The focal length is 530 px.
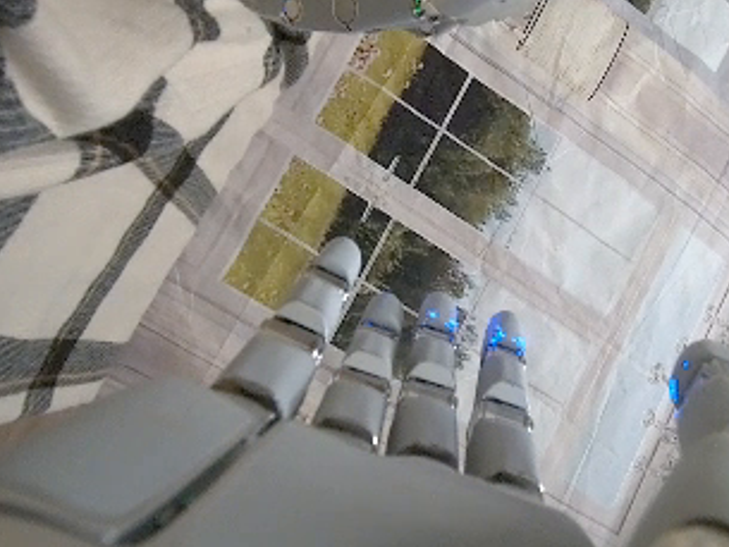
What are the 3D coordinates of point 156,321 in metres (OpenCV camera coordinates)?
(-0.210, 0.050, 0.621)

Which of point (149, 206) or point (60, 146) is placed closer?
point (60, 146)

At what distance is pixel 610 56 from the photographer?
0.654 meters

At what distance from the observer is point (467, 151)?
0.643 metres

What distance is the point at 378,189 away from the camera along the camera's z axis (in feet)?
2.095

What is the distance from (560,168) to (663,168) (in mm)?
143

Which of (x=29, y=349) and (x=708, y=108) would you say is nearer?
(x=29, y=349)

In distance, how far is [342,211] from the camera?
63.5 centimetres

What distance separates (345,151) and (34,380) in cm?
35.7

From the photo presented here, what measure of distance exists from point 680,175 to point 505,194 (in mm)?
241

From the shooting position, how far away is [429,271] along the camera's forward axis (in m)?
0.630

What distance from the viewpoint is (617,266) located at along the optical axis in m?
0.634

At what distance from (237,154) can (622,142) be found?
45.7 centimetres

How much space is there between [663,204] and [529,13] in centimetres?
27.8

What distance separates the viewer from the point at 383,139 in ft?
2.113

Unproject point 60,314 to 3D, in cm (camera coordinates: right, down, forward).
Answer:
(-21.1, 3.0, 44.2)

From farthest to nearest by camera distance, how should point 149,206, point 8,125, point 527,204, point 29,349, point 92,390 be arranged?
point 527,204 → point 92,390 → point 149,206 → point 29,349 → point 8,125

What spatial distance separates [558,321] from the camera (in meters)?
0.627

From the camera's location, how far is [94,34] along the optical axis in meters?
0.298

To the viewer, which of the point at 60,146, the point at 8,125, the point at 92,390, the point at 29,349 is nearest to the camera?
the point at 8,125

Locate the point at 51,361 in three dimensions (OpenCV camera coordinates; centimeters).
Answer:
(-22.9, 6.5, 46.1)

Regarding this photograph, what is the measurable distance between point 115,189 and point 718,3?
73.6 cm

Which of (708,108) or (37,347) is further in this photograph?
(708,108)
